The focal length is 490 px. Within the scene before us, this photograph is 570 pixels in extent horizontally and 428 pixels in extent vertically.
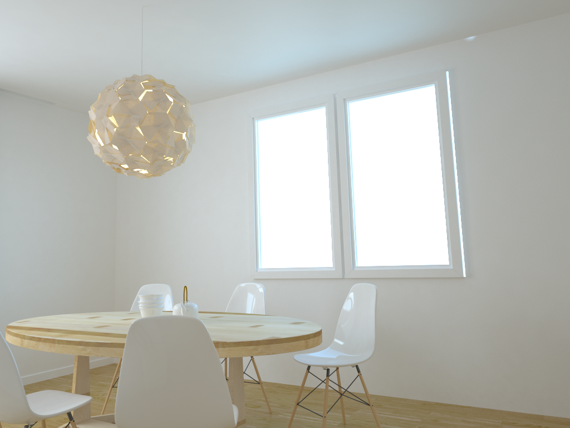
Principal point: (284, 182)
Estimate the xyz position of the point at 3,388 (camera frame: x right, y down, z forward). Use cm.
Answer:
(-113, 82, 197)

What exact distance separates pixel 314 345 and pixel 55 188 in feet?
12.2

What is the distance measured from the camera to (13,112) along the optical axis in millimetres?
4716

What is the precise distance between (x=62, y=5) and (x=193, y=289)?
2875mm

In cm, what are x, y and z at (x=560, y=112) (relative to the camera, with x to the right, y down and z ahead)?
(190, -49, 339)

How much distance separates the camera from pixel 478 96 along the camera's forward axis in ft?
12.1

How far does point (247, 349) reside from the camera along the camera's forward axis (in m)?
2.17

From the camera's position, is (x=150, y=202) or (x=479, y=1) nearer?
(x=479, y=1)

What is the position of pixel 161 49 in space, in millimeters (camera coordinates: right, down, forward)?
(-960, -1030, 3819)

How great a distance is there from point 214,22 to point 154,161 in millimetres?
1155

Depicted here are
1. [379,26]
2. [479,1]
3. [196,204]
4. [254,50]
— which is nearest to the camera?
[479,1]

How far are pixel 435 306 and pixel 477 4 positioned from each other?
2.15m

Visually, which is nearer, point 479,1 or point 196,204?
point 479,1

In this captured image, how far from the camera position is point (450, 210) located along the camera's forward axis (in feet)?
12.0

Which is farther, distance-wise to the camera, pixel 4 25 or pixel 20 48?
pixel 20 48

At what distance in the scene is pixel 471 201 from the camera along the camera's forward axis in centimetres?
364

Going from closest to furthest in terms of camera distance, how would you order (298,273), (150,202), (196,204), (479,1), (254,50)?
1. (479,1)
2. (254,50)
3. (298,273)
4. (196,204)
5. (150,202)

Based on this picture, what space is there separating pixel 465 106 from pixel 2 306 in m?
4.32

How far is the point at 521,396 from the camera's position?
10.9 feet

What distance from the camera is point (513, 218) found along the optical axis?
137 inches

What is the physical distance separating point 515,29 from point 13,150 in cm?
447

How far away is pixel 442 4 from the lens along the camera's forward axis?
128 inches

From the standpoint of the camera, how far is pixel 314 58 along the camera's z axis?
13.4 feet
